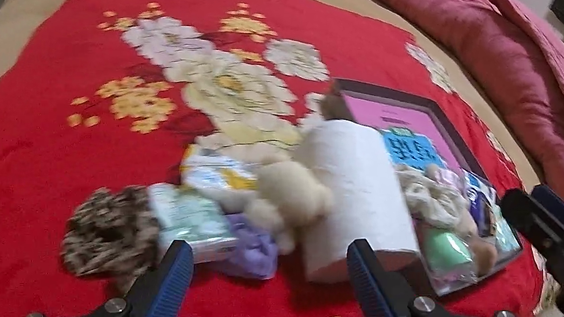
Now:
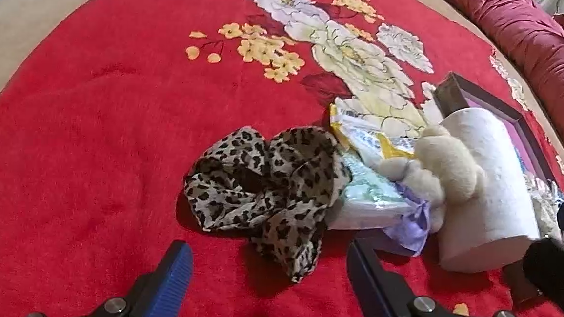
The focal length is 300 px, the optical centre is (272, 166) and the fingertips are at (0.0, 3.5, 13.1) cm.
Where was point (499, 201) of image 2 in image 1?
[348, 217]
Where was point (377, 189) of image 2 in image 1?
[198, 229]
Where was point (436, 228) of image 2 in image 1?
[286, 251]
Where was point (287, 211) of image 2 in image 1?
[121, 257]
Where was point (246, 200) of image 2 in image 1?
[103, 249]
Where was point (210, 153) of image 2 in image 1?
[73, 215]
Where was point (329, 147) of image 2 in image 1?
[136, 205]
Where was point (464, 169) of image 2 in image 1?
[299, 193]
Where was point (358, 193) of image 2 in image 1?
[175, 236]
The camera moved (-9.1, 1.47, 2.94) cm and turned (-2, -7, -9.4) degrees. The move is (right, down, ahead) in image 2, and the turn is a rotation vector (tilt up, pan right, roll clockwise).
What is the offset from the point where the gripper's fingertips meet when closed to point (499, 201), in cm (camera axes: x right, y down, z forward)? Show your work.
Same point in image 1: (348, 217)
Lens distortion: too large to triangulate
Depth by eye ≈ 16.8 cm
Right of the camera ≈ 16.2 cm
Down from the camera ≈ 2.4 cm
Offset = (right, down, depth) − fingertips = (16.2, 2.4, 16.8) − (0.0, 3.5, 13.1) = (16.2, -1.1, 3.7) cm
Would the fingertips close on that exact spot? no
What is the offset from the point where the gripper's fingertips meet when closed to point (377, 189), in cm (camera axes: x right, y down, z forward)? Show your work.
Same point in image 1: (198, 229)
Lens distortion: small
Corrected for the turn = (198, 229) rotated by (2, 7, 9.4) degrees = (228, 207)
Disparity in x = 228 − 377 = -149 px
Pixels from centre = 228 − 272 = -44 px
Depth = (focal length × move right − pixels from centre × move ahead) / disparity = (300 × (-9.1) − (-44) × 2.94) / (-149) = (-2730 − (-129.36)) / (-149) = -2600.64 / (-149) = 17.5 cm
Right of the camera ≈ 6.4 cm
Down from the camera ≈ 1.4 cm
Offset = (right, down, depth) − fingertips = (6.4, 1.4, 17.5) − (0.0, 3.5, 13.1) = (6.4, -2.1, 4.4) cm
Would the fingertips close on that exact spot? no
